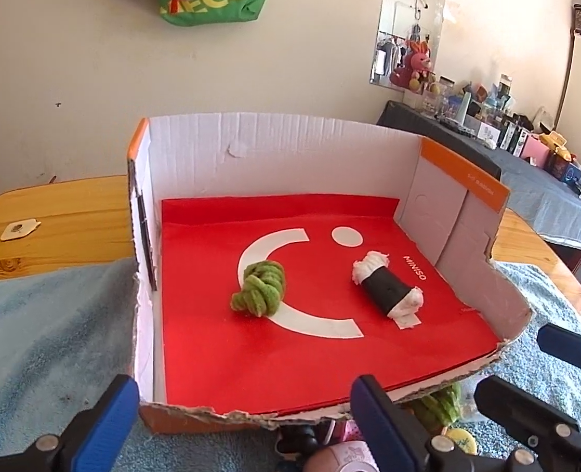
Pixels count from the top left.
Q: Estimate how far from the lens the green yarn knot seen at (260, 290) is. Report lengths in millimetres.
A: 203 mm
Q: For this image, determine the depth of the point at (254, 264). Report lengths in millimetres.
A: 228 mm
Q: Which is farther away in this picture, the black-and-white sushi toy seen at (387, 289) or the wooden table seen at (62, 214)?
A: the wooden table
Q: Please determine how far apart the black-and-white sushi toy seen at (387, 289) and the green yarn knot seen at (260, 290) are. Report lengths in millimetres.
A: 103 mm
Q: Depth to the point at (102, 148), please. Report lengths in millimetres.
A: 1102 mm
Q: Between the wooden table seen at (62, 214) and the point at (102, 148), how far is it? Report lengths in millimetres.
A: 987 mm
